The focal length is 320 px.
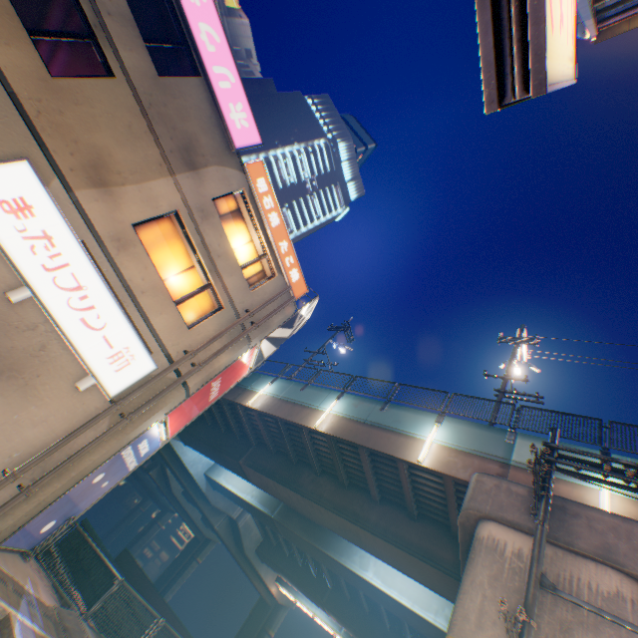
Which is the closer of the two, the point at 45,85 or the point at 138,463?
the point at 45,85

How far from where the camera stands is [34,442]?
26.3ft

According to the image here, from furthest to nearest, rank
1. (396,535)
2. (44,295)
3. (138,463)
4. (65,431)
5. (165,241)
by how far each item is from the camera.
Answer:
(396,535), (138,463), (165,241), (65,431), (44,295)

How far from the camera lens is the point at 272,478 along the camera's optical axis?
17344 mm

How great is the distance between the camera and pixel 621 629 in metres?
6.19

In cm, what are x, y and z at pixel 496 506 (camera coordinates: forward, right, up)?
(870, 485, -512)

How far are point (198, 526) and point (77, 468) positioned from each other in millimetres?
43455

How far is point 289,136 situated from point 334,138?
1257 centimetres

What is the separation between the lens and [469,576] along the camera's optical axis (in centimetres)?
767

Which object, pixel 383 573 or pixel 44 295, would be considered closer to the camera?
pixel 44 295

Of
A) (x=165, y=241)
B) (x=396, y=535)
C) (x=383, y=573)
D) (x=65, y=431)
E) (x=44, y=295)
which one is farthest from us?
(x=383, y=573)

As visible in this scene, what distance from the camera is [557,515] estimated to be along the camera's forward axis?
8078 mm

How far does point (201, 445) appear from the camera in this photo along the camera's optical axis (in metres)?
22.8

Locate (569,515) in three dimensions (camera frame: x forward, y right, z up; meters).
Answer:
(8.00, 6.29, -4.94)

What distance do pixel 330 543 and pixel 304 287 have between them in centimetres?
1518

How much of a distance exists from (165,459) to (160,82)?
2598 centimetres

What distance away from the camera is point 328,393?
658 inches

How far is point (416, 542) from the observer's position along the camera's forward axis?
40.8 ft

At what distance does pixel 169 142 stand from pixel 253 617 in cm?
4574

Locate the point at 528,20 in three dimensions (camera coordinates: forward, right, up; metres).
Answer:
(2.03, 1.33, 1.90)

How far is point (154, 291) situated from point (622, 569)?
13696 millimetres

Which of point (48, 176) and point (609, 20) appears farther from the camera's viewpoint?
point (609, 20)

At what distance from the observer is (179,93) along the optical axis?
1048cm
